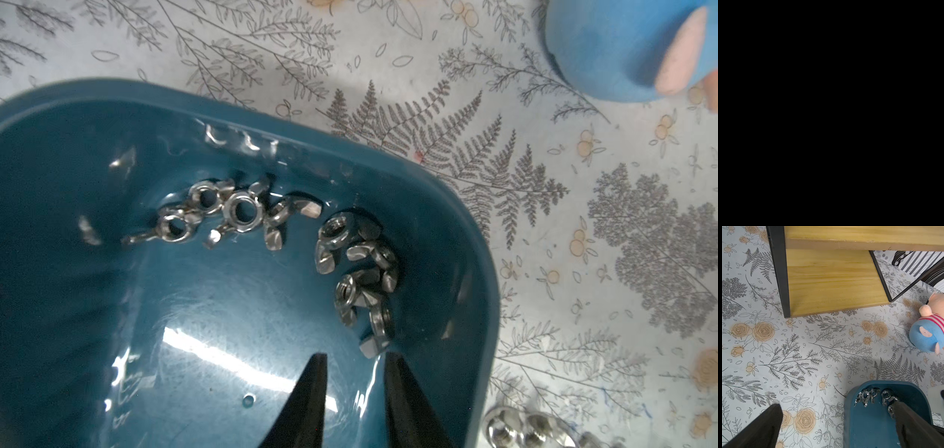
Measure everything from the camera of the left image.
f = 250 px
- Find the depth of point (509,256).
A. 1.546m
B. 0.335m
C. 0.720m
D. 0.156m
- D
- depth of the box at (479,247)
A. 0.165m
B. 0.081m
- B
- What is the direct line distance between the box at (479,247) and point (564,28)?
A. 0.259m
B. 0.135m
- B
- Estimate the camera's range to point (176,55).
A. 0.060m
B. 0.128m
C. 0.274m
- B
